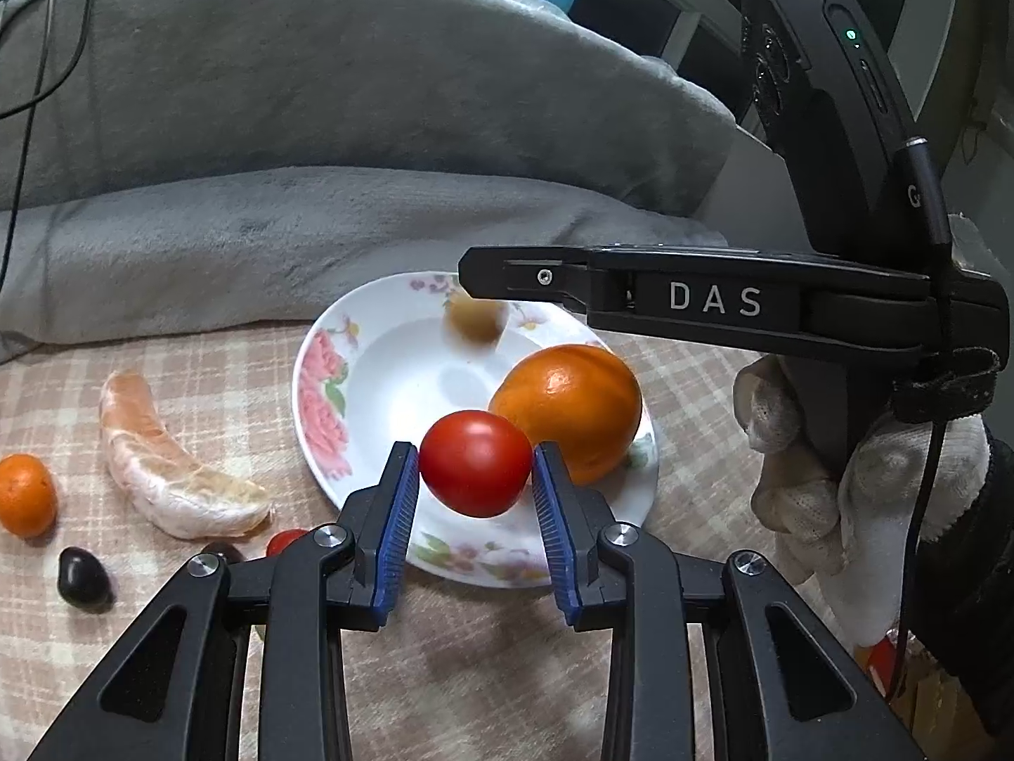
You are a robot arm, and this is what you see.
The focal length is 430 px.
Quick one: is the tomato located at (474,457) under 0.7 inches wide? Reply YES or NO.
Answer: NO.
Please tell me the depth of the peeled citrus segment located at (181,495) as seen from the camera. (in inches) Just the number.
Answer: 4.8
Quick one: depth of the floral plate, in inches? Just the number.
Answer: 8.2
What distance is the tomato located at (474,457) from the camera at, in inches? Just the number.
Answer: 4.4
